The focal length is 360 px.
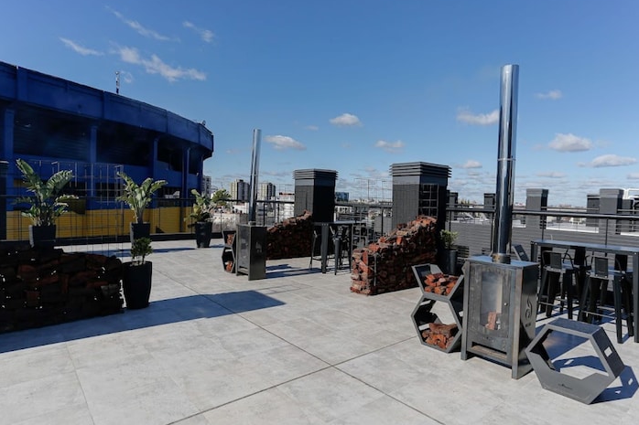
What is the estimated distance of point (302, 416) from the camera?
2.96m

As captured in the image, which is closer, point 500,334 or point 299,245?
point 500,334

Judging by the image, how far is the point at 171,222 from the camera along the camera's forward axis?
16967mm

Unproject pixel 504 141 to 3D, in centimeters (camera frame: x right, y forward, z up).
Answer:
(202, 402, 78)

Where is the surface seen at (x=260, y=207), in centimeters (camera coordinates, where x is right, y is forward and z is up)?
(-281, 1726, 21)

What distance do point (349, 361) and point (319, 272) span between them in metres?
5.46

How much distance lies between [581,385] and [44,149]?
32727mm

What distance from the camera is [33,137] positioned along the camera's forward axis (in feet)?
83.7

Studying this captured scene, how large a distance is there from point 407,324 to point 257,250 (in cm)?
405

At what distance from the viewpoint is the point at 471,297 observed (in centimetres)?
409

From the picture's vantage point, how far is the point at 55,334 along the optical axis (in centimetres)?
475

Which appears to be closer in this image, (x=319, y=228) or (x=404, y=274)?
(x=404, y=274)

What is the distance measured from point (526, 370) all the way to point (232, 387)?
3.03 meters

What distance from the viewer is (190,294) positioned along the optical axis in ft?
22.6

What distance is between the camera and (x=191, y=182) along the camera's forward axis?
36.0m

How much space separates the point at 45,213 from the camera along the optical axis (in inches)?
421

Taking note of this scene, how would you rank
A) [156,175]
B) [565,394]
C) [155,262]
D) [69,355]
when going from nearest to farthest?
[565,394], [69,355], [155,262], [156,175]

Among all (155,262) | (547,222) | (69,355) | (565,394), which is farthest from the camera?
(547,222)

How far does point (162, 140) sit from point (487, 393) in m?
32.7

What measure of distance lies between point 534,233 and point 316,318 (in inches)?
587

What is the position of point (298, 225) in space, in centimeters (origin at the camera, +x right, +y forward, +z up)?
(-69, 1206, -43)

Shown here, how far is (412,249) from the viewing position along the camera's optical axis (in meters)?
7.94

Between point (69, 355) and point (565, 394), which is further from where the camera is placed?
point (69, 355)
